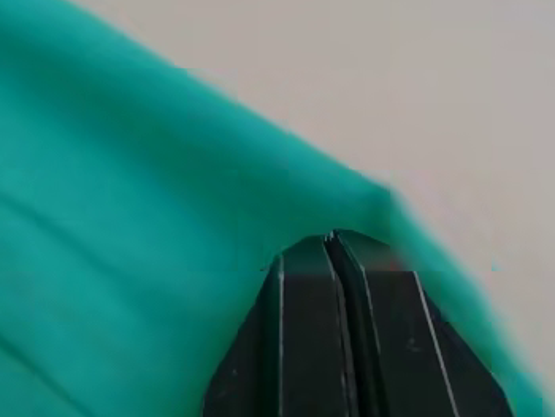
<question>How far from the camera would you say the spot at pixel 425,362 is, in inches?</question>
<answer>2.4 in or so.</answer>
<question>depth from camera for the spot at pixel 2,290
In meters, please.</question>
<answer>About 0.089 m.</answer>
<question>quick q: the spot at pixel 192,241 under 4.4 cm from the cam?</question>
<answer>No</answer>
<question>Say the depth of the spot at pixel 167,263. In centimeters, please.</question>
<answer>It's 9.7 cm away.</answer>
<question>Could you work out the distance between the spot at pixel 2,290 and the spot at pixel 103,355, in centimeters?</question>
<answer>Roughly 1.8 cm.</answer>
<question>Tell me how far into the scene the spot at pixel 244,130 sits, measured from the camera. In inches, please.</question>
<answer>That's 4.4 in.</answer>
